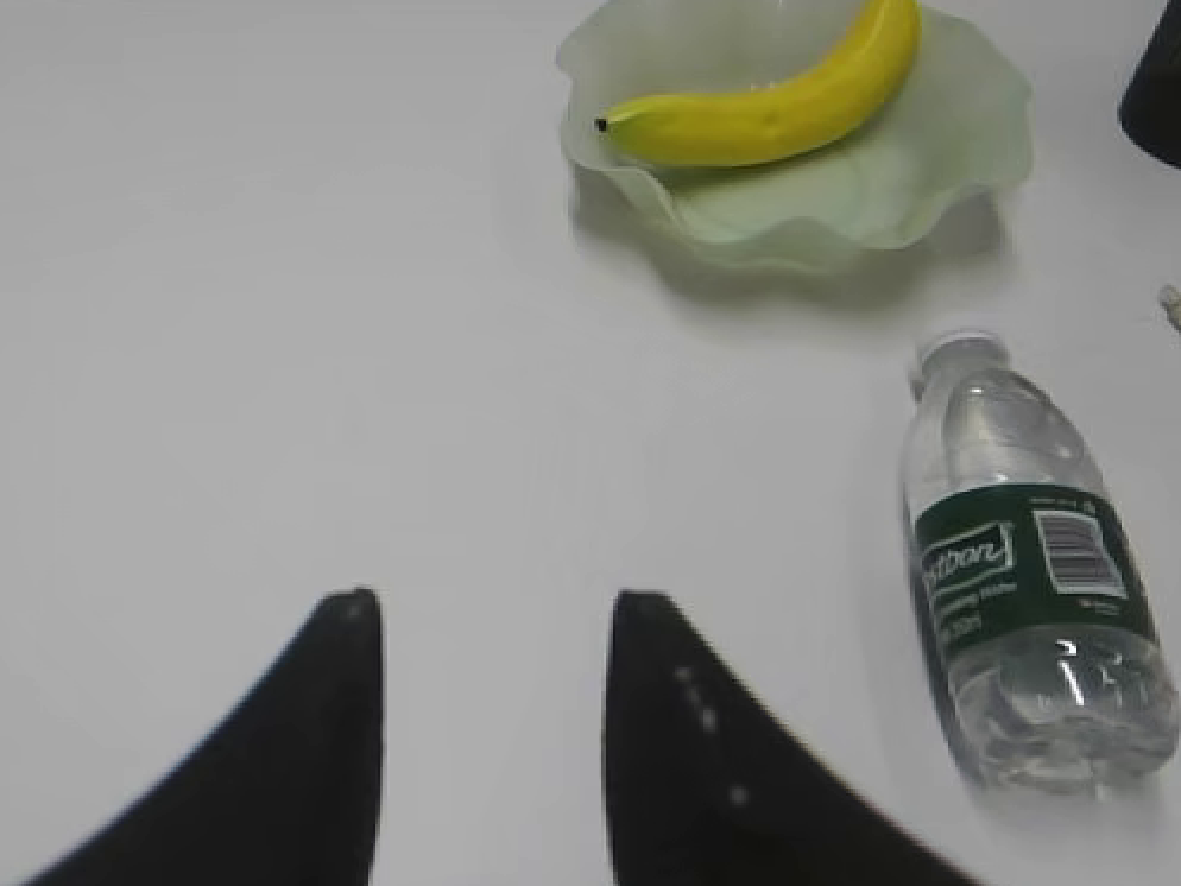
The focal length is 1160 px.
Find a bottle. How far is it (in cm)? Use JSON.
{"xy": [1065, 701], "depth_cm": 32.8}
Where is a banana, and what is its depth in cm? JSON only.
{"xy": [754, 127], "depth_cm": 54.3}
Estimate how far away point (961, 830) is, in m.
0.349
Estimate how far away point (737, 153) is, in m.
0.545
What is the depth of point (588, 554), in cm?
41.4
